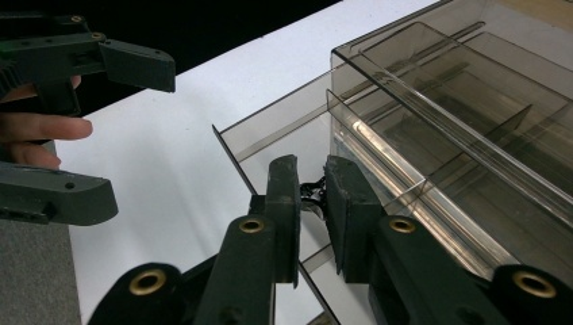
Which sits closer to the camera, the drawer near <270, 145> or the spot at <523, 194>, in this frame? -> Between the drawer near <270, 145> and the spot at <523, 194>, the lens is nearest to the spot at <523, 194>.
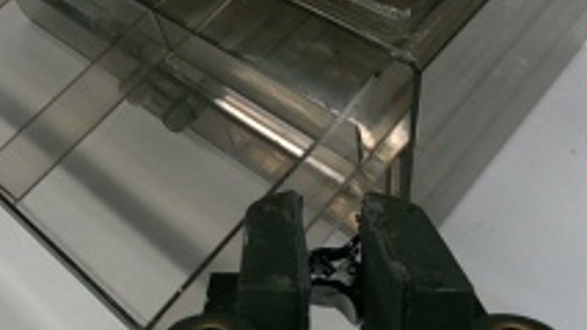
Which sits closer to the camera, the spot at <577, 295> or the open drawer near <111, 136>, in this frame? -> Between the spot at <577, 295> and the open drawer near <111, 136>, the lens is nearest to the spot at <577, 295>.
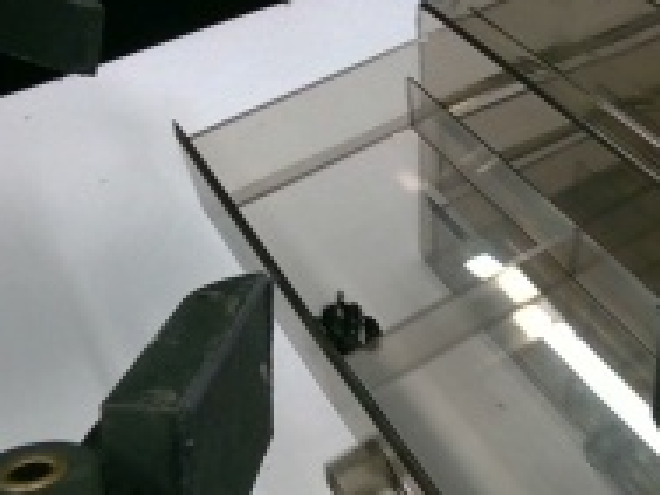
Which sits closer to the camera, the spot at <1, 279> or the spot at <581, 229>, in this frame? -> Between the spot at <1, 279> and the spot at <581, 229>, the lens is nearest to the spot at <581, 229>.
